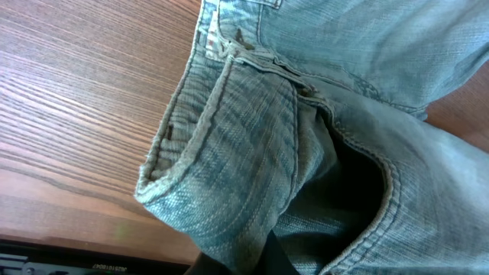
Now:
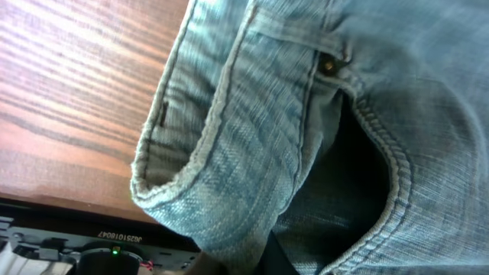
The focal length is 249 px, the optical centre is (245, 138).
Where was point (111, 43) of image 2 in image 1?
[119, 134]
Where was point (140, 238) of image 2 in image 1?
[125, 268]
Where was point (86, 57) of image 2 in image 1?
[104, 142]
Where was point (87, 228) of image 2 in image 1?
[83, 262]
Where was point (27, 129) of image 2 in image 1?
[56, 186]
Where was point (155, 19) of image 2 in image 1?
[145, 122]
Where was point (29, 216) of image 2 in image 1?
[39, 255]
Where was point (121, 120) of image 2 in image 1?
[120, 177]
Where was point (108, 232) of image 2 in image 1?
[101, 264]
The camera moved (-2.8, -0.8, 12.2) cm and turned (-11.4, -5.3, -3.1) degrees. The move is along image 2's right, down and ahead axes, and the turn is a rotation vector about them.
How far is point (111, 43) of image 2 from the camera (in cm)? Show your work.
In image 1: (119, 134)
Lens distortion: small
With the camera's turn undone = (119, 134) rotated by (11.4, 5.3, 3.1) degrees = (146, 79)
Disparity in y = 79 - 43 = 36 px
Pixels from centre = 79 - 138 = -59 px
Depth = (focal length * move down - pixels from centre * move ahead) / disparity = (249 * (-0.8) - (-59) * 12.2) / 36 = (-199.2 - (-719.8)) / 36 = 520.6 / 36 = 14.5 cm
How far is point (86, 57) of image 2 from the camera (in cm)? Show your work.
In image 1: (104, 142)
Lens distortion: small
With the camera's turn undone = (104, 142) rotated by (11.4, 5.3, 3.1) degrees = (132, 86)
Disparity in x = 132 - 86 = 46 px
Pixels from centre = 132 - 245 = -113 px
Depth = (focal length * move right - pixels from centre * move ahead) / disparity = (249 * (-2.8) - (-113) * 12.2) / 46 = (-697.2 - (-1378.6)) / 46 = 681.4 / 46 = 14.8 cm
